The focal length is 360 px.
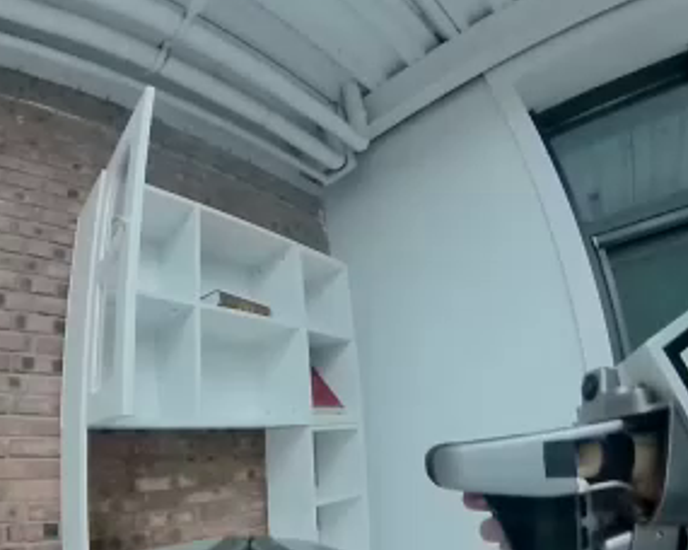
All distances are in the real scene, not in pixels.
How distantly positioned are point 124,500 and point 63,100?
4.782ft

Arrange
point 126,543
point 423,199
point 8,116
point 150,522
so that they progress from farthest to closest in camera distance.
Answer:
point 423,199 → point 8,116 → point 150,522 → point 126,543

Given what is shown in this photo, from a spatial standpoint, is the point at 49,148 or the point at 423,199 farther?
the point at 423,199

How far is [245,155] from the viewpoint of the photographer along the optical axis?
5.876 ft

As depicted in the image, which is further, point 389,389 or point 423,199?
point 423,199

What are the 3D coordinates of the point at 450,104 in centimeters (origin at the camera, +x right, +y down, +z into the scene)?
(53.3, -83.1, 182.5)

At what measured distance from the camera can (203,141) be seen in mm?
1615

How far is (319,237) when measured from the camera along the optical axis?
205.5 cm

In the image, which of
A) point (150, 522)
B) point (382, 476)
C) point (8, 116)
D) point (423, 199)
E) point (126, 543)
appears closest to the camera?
point (126, 543)

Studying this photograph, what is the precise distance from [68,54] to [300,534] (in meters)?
1.850

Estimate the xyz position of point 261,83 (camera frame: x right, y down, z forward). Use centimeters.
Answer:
(-27.9, -75.1, 136.6)

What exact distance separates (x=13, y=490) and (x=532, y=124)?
220.6 cm

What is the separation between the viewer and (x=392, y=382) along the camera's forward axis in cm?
158.6

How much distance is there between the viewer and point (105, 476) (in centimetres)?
76.1

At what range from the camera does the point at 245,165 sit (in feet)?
5.843

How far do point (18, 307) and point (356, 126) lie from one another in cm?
163.1

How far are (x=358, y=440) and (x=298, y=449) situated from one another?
278 millimetres

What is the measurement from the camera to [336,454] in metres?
1.273

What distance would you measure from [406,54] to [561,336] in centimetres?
145.1

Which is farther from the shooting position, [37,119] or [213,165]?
[213,165]

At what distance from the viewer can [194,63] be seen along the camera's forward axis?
137.6 cm

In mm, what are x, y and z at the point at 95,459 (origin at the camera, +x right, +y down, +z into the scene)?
(-677, 499, 758)

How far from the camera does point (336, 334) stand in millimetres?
1337
